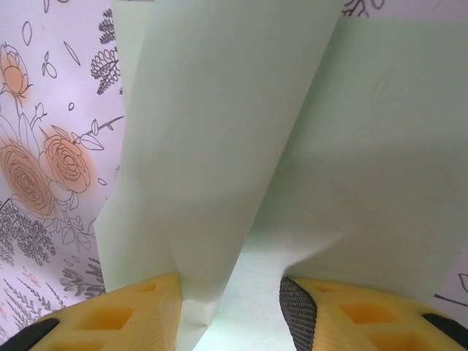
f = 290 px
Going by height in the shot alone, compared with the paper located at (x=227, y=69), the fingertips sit lower.
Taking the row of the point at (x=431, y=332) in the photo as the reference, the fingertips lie above it.
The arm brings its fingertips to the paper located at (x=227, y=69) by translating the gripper 0.1 inches left, 2.6 inches up and 0.1 inches forward.
